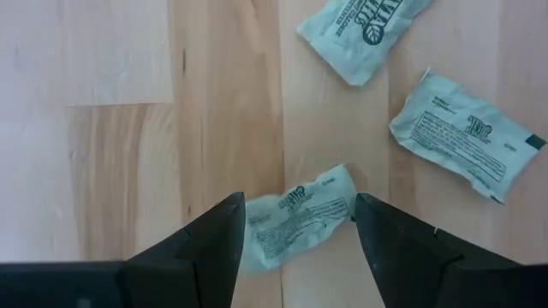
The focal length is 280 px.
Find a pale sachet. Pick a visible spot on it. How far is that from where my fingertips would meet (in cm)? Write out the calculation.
Where the fingertips would meet: pixel (302, 205), depth ≈ 11.0 cm
Pale sachet: pixel (449, 127), depth ≈ 11.4 cm
Forward = object depth - fingertip depth = 11.4 - 11.0 = 0.4 cm
Right of the fingertips ≈ 6.2 cm
Down from the fingertips ≈ -3.1 cm
Distance = √(forward² + right² + down²) = √(0.4² + 6.2² + (-3.1)²) = 6.9 cm
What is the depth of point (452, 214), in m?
0.119
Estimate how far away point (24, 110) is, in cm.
10.8
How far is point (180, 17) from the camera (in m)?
0.107
